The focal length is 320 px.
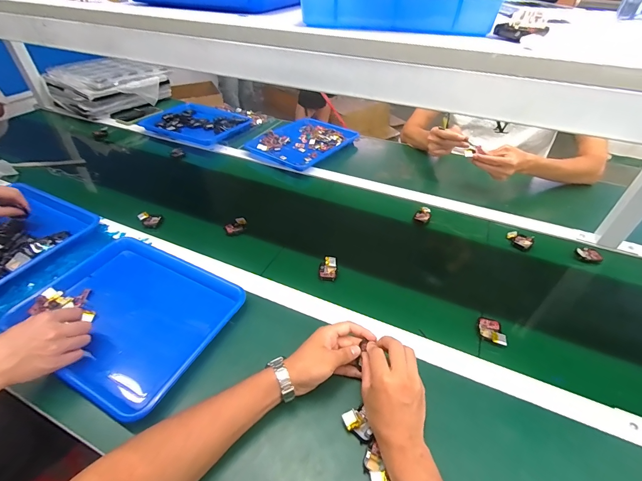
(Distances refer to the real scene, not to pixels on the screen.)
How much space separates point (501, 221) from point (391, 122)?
175.5 centimetres

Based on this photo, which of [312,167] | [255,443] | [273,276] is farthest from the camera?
[312,167]

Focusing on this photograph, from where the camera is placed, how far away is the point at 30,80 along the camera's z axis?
1106 mm

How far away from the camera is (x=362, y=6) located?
1.073 ft

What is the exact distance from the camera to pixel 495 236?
72.3 cm

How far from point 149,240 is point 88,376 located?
0.298 meters

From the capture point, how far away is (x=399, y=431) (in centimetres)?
37.2

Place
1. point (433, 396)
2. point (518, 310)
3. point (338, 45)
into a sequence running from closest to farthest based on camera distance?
point (338, 45) < point (433, 396) < point (518, 310)

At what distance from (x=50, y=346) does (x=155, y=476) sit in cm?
23.6

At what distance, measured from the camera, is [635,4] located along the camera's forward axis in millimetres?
399

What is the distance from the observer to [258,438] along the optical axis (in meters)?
0.413

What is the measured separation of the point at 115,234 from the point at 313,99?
170.9cm

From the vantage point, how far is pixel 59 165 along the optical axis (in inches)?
36.99

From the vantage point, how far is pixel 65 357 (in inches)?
17.76

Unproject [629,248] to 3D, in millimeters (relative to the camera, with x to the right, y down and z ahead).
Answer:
(661, 17, 689)

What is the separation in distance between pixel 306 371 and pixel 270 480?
128mm

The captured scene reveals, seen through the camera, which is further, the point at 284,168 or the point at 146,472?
the point at 284,168

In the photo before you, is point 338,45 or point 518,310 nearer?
point 338,45

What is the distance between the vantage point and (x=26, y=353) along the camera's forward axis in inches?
16.25

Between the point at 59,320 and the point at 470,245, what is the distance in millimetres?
1164

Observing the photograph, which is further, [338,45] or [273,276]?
[273,276]

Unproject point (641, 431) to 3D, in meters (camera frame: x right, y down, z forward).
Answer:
(0.421, 0.252, 0.423)

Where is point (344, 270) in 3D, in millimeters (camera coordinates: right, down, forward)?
(47, 59, 634)
